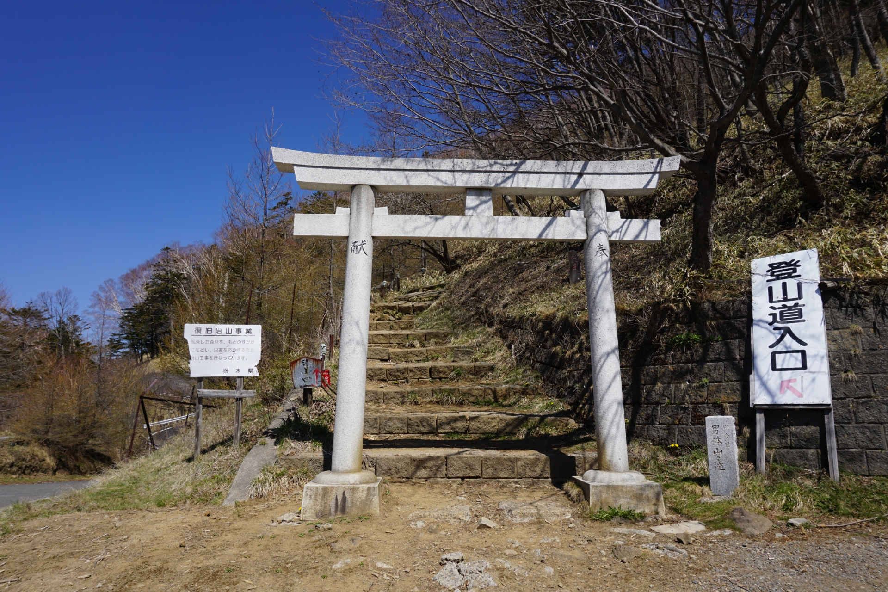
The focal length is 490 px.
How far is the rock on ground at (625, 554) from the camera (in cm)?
364.3
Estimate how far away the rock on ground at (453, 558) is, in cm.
359.0
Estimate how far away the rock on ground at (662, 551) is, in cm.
365.8
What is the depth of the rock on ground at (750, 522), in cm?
398.4
